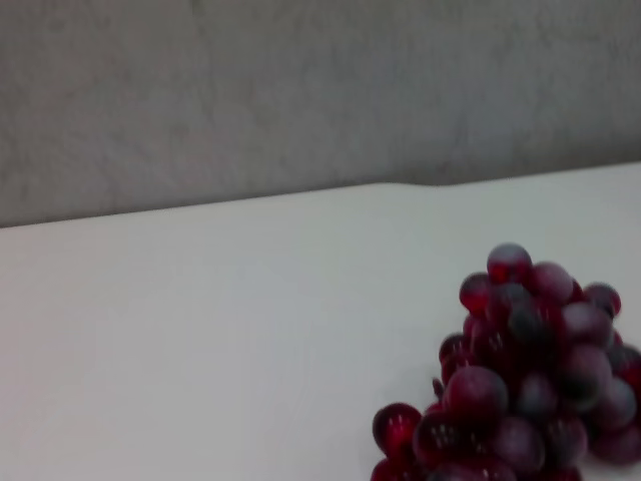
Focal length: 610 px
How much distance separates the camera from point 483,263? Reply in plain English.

Roughly 40.1cm from the viewpoint.

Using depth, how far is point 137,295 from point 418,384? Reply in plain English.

Around 20.4cm.

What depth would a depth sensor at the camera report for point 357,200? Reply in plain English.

Close to 50.3cm.

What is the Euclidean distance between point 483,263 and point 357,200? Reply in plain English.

About 13.6cm.

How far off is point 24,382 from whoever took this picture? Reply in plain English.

Roughly 33.9cm.

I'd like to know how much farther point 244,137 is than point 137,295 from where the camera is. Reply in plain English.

9.2cm.

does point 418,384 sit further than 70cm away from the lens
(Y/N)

N

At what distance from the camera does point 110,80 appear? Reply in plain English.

Roughly 47.2cm from the viewpoint.

